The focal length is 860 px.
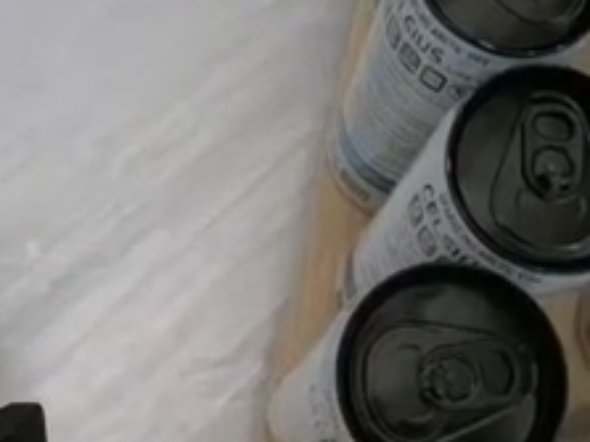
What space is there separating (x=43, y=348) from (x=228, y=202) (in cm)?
11.0

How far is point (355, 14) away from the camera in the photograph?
17.72 inches

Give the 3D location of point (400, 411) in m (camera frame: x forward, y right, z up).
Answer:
(0.193, 0.024, -0.043)

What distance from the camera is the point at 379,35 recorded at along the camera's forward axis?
10.64 inches

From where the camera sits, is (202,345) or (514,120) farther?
(202,345)

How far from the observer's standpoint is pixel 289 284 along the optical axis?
0.41 m

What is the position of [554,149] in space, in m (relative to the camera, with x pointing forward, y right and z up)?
(0.216, 0.064, 0.017)

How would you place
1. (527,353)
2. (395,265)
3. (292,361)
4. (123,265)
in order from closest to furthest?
(527,353) < (395,265) < (292,361) < (123,265)

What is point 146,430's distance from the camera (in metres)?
0.38

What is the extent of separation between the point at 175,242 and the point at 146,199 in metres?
0.03

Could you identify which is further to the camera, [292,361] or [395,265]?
[292,361]

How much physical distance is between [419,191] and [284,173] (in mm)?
197

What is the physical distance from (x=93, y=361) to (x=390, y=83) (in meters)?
0.19

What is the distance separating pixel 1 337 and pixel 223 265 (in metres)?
0.11

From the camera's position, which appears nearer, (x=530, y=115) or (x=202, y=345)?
(x=530, y=115)

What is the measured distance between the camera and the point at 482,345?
0.20 m

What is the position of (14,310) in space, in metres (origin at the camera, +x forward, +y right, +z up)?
(0.386, -0.129, -0.041)

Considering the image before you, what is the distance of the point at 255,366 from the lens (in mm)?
392

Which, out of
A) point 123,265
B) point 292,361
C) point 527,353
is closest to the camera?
point 527,353

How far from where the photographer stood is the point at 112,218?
404 millimetres

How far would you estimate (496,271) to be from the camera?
21.2 centimetres

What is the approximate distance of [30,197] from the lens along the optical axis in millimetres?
402

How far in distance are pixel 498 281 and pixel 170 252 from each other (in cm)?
22.6
